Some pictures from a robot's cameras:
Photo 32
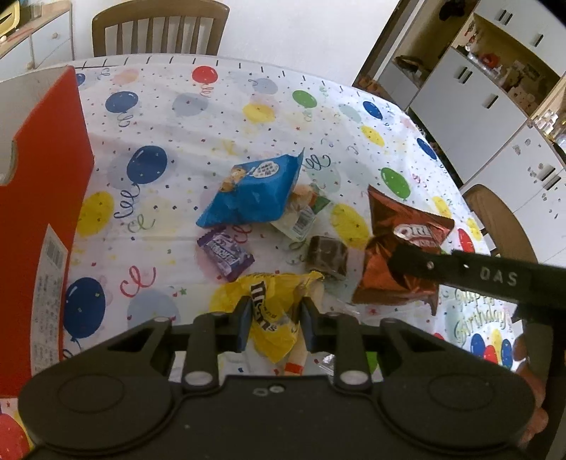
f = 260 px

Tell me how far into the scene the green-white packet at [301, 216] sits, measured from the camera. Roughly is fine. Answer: About 20 centimeters
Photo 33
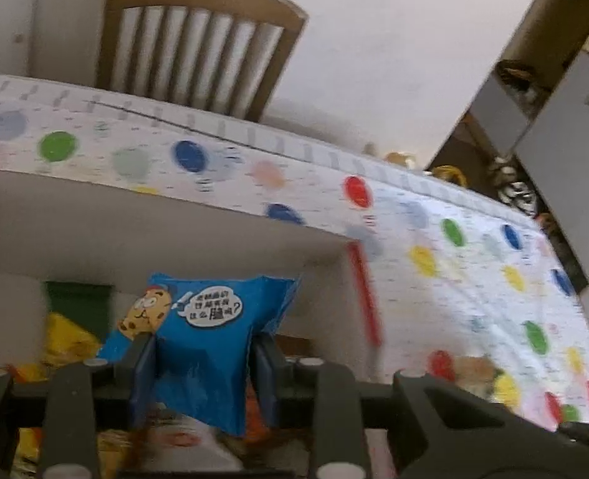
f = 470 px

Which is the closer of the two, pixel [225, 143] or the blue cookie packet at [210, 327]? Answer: The blue cookie packet at [210, 327]
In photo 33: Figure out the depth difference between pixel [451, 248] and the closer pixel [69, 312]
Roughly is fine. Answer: About 27 centimeters
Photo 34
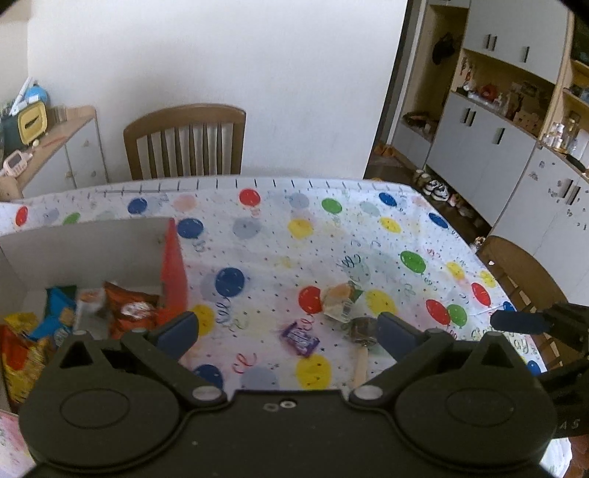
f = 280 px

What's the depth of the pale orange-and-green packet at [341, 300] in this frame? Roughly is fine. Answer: About 31 centimeters
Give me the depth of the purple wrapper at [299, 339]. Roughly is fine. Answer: About 30 centimeters
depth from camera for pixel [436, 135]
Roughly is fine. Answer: About 212 centimeters
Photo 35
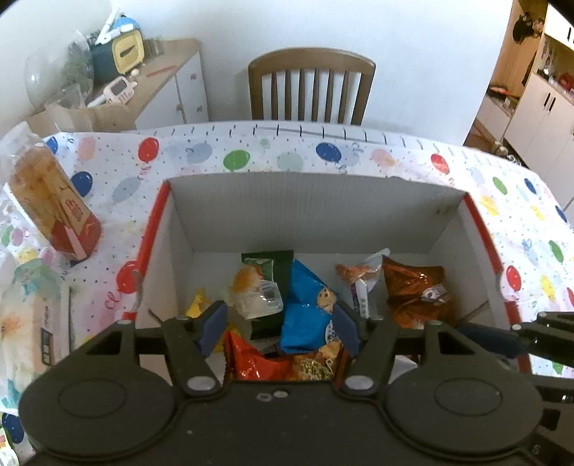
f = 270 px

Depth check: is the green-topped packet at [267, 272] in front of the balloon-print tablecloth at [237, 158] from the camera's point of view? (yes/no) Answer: Yes
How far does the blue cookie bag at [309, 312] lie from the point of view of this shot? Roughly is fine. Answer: About 20 centimeters
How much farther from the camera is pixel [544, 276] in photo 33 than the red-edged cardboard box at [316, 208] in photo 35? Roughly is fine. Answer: 42 centimeters
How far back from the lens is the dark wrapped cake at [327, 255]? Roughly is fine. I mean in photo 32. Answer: About 20 centimeters
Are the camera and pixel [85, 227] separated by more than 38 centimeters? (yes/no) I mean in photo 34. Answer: No
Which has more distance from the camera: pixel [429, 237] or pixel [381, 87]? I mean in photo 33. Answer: Pixel [381, 87]
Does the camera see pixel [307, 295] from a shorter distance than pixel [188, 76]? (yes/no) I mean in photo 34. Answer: Yes
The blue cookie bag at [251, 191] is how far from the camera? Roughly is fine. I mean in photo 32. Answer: About 18 centimeters
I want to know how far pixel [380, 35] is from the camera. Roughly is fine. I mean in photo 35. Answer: About 73 centimeters
